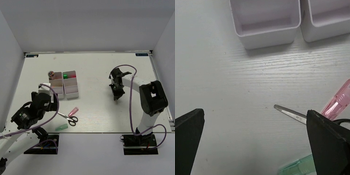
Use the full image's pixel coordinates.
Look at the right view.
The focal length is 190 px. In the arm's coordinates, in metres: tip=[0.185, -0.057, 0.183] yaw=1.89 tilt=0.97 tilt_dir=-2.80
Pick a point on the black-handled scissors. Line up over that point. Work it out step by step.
Black-handled scissors: at (295, 114)
Where the gripper would land: (262, 111)
Error right in the image ≈ 0.057 m
Error up in the image ≈ -0.005 m
Image right, in the arm's axes = (cos(yaw), sin(yaw)) = (cos(1.89), sin(1.89)) = (-0.314, 0.949)
Image up, in the arm's axes = (-sin(yaw), cos(yaw)) = (-0.949, -0.314)
Move = error right × image right + error up × image up = 0.057 × (-0.314, 0.949) + (-0.005) × (-0.949, -0.314) = (-0.013, 0.056) m
Goal = tip + move = (0.185, -0.057) + (-0.013, 0.056) = (0.172, -0.001) m
Length of the move = √((-0.013)² + 0.056²) = 0.057 m
Lined up before the move (within 0.02 m)? 0.057 ≥ 0.02, so no
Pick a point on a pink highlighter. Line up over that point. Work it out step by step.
Pink highlighter: at (342, 98)
Where the gripper would land: (262, 111)
Error right in the image ≈ 0.134 m
Error up in the image ≈ 0.020 m
Image right, in the arm's axes = (cos(yaw), sin(yaw)) = (cos(1.89), sin(1.89)) = (-0.314, 0.949)
Image up, in the arm's axes = (-sin(yaw), cos(yaw)) = (-0.949, -0.314)
Move = error right × image right + error up × image up = 0.134 × (-0.314, 0.949) + 0.020 × (-0.949, -0.314) = (-0.061, 0.121) m
Goal = tip + move = (0.185, -0.057) + (-0.061, 0.121) = (0.124, 0.064) m
Length of the move = √((-0.061)² + 0.121²) = 0.136 m
Lined up before the move (within 0.02 m)? 0.136 ≥ 0.02, so no
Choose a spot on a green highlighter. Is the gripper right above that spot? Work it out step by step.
Green highlighter: at (295, 169)
Where the gripper would land: (262, 111)
Error right in the image ≈ 0.055 m
Error up in the image ≈ -0.097 m
Image right, in the arm's axes = (cos(yaw), sin(yaw)) = (cos(1.89), sin(1.89)) = (-0.314, 0.949)
Image up, in the arm's axes = (-sin(yaw), cos(yaw)) = (-0.949, -0.314)
Move = error right × image right + error up × image up = 0.055 × (-0.314, 0.949) + (-0.097) × (-0.949, -0.314) = (0.075, 0.083) m
Goal = tip + move = (0.185, -0.057) + (0.075, 0.083) = (0.260, 0.026) m
Length of the move = √(0.075² + 0.083²) = 0.112 m
Lined up (within 0.02 m)? 0.112 ≥ 0.02, so no
